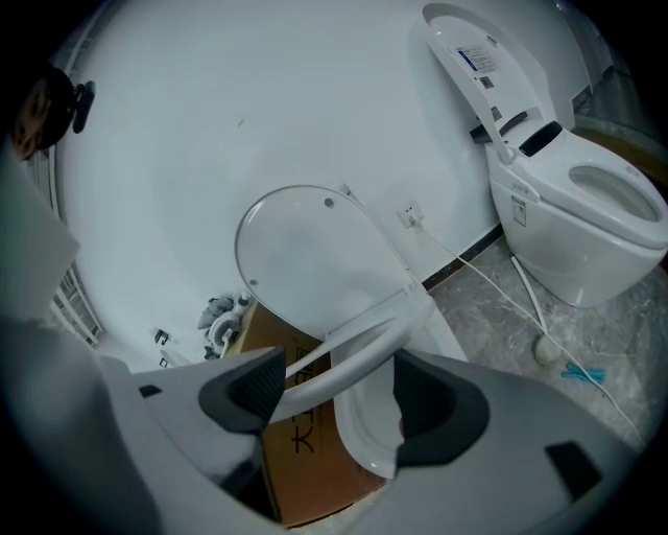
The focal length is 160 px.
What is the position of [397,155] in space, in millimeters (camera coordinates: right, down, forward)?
(194, -368, 414)

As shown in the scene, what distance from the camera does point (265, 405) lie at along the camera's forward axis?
0.203ft

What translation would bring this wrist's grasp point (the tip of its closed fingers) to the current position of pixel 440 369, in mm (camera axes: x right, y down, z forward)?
(51, -12, -54)

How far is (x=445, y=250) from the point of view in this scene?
63.1 cm

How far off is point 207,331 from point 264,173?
0.74 meters

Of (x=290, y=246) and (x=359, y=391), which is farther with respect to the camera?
(x=359, y=391)

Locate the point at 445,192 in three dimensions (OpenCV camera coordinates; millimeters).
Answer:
(410, -296, 487)

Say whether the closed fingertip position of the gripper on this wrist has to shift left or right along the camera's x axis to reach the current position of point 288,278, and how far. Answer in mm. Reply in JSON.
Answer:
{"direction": "left", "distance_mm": 107}

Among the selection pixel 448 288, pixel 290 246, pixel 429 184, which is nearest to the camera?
pixel 290 246

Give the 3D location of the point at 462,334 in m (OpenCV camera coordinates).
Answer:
(0.537, 0.267, 0.535)

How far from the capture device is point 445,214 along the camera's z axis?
0.54 m

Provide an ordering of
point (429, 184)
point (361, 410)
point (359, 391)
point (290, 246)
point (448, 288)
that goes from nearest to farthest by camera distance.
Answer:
point (290, 246) → point (361, 410) → point (359, 391) → point (429, 184) → point (448, 288)

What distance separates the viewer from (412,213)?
0.53 meters

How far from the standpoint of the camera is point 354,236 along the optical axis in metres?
0.31

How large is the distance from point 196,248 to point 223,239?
0.522 feet

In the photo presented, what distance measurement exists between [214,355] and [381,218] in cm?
85.4

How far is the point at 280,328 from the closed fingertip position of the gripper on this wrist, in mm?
484

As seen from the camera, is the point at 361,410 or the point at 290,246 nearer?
the point at 290,246

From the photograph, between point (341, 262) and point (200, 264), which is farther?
point (200, 264)

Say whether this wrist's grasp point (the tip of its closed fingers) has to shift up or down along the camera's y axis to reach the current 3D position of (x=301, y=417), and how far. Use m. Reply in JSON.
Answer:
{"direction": "down", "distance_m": 0.376}

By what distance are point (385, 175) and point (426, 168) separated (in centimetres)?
15.3

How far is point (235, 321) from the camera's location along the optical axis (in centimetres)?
52.8

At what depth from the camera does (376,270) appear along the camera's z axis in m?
0.36

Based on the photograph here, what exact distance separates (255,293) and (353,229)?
0.30 meters

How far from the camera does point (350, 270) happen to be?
1.176 feet

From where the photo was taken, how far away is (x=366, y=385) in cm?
43.2

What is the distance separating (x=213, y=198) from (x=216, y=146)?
0.566 ft
